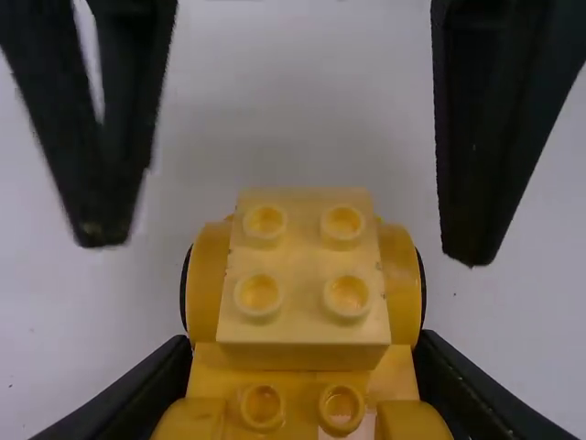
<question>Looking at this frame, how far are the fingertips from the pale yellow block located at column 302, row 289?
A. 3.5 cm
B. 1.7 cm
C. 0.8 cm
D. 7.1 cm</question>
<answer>A.</answer>
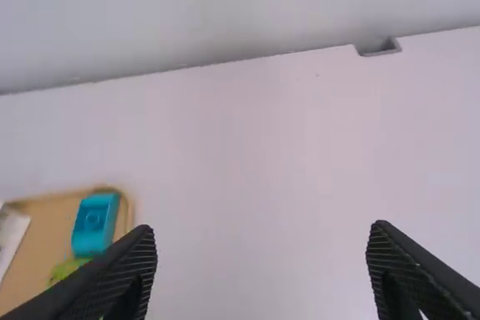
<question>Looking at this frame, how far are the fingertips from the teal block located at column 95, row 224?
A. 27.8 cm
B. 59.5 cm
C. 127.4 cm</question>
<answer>A.</answer>
